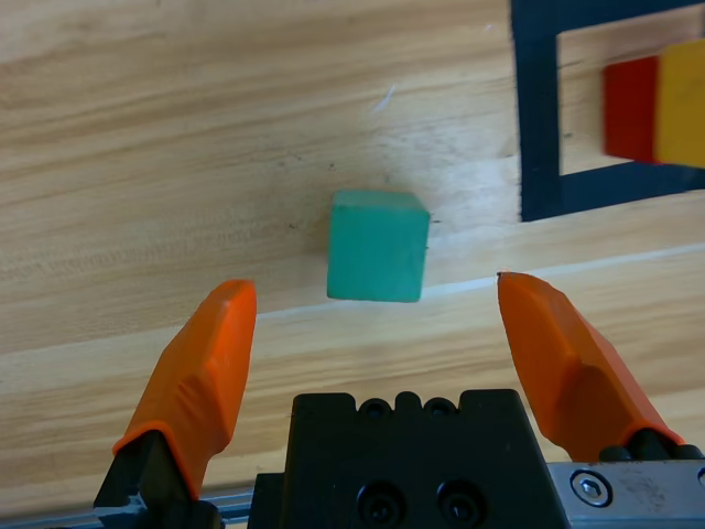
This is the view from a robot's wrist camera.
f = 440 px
### What's nearer the camera in this picture, the small teal-green cube @ (377,245) or the point at (610,466)?
Out of the small teal-green cube @ (377,245) and the point at (610,466), closest to the camera is the point at (610,466).

### If I'm looking through this camera, how far away is the point at (127,251)? Round it.
From where the picture was taken, the point at (127,251) is about 0.22 m away.

### Of the point at (584,246) and the point at (99,49), which is a longer way from the camera?
For the point at (584,246) versus the point at (99,49), the deeper object is the point at (584,246).

### For the point at (360,268) and the point at (370,475), whose distance to the camera is larger?
Checking the point at (360,268) against the point at (370,475), the farther from the camera turns out to be the point at (360,268).

### The point at (130,503) is less than 0.11 m from camera, true?
yes

